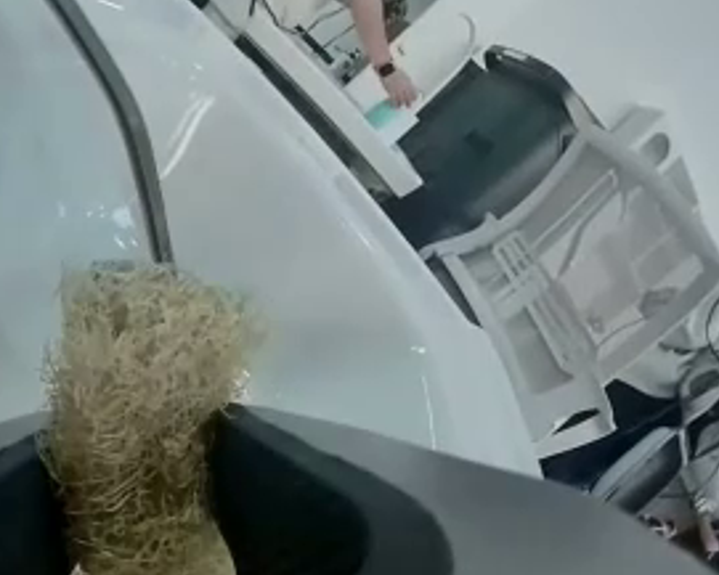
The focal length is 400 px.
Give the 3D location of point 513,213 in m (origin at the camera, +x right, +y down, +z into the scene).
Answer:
(0.389, -0.171, 1.074)

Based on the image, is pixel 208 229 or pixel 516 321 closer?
pixel 208 229

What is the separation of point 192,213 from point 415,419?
16.7cm

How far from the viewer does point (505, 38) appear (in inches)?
59.44

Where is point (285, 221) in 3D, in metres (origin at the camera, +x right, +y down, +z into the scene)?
(-0.043, -0.039, 0.242)

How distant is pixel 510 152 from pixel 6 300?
1.37 m

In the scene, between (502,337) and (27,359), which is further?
(502,337)

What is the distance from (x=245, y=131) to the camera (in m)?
0.22

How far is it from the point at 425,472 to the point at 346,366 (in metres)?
0.17

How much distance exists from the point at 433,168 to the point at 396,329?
4.030 ft

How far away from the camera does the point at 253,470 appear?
8.8cm

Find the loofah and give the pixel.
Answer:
(147,441)

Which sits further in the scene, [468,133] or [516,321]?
[468,133]

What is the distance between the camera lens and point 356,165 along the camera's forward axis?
0.87m

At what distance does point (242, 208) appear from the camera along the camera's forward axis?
23.2cm

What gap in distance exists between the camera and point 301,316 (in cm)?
24.7

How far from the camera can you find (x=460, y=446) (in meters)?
0.21

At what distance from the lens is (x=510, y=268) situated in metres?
1.02
